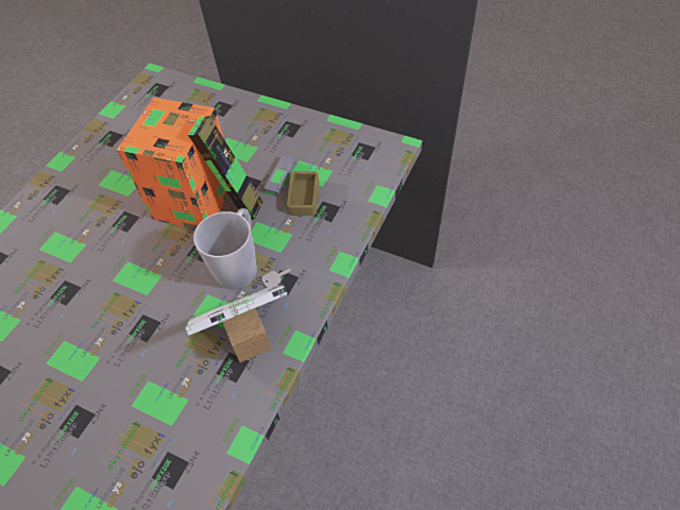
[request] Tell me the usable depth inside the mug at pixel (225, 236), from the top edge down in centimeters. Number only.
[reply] 9.3
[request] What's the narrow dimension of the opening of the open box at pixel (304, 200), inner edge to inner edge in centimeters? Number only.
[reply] 3.8
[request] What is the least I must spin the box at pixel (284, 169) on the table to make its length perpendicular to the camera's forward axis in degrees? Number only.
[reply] 71
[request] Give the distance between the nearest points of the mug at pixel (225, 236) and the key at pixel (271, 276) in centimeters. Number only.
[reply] 1.3
